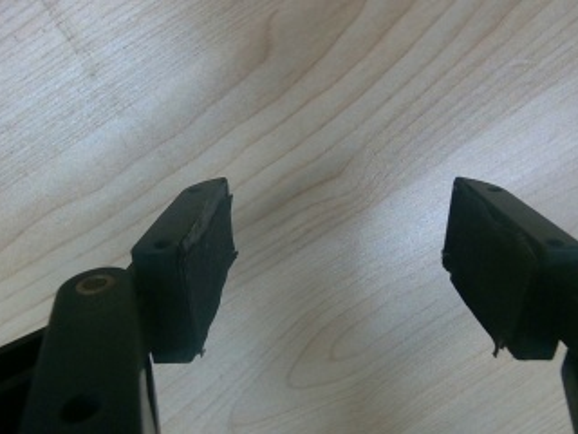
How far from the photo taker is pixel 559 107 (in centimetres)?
15.4

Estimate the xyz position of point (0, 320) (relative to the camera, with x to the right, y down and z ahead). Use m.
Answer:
(-0.117, 0.042, 0.167)

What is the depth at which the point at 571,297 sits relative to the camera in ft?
0.237

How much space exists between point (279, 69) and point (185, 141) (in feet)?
0.154

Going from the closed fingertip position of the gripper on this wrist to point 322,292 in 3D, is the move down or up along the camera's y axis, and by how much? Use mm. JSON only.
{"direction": "down", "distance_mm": 36}

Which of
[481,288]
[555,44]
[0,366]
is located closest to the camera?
[0,366]

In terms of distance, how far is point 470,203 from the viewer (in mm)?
97

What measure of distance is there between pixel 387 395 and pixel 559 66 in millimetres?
155

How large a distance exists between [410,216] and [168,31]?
0.396 feet

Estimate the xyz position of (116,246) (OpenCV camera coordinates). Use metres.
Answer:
(-0.069, 0.012, 0.163)

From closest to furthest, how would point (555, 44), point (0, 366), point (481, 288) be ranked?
1. point (0, 366)
2. point (481, 288)
3. point (555, 44)

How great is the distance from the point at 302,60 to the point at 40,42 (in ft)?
0.331

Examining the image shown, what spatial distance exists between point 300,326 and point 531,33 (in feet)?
0.502

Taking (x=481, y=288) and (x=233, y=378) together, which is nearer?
(x=481, y=288)

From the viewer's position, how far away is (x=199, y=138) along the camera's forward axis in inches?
6.24

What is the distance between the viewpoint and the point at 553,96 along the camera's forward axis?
154 millimetres

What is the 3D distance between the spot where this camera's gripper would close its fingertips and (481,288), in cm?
4.4

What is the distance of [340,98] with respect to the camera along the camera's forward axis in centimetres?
15.6

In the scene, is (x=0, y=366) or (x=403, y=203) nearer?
(x=0, y=366)

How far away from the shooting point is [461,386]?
0.165 m

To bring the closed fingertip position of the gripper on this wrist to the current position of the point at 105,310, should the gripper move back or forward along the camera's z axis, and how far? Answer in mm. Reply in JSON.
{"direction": "back", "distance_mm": 38}

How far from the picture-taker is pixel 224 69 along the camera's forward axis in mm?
156

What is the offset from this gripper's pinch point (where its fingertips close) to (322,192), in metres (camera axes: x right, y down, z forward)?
(0.002, -0.005, 0.052)

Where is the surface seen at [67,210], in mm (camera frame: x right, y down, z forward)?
(-88, -3, 162)

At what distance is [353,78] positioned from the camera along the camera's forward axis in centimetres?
15.5

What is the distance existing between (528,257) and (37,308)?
0.178m

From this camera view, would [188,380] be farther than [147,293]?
Yes
